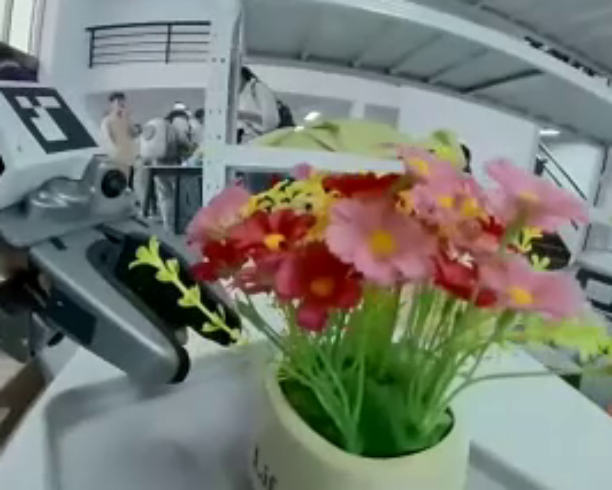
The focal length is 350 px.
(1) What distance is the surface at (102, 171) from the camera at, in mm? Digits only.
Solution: 204
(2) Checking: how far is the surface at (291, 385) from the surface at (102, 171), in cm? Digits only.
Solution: 17.1
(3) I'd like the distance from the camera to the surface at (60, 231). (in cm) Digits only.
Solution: 16.6
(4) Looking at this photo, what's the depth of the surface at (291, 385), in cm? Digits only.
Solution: 17.0
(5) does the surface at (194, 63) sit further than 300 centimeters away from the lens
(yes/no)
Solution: yes
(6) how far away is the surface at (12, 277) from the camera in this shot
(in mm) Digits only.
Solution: 159
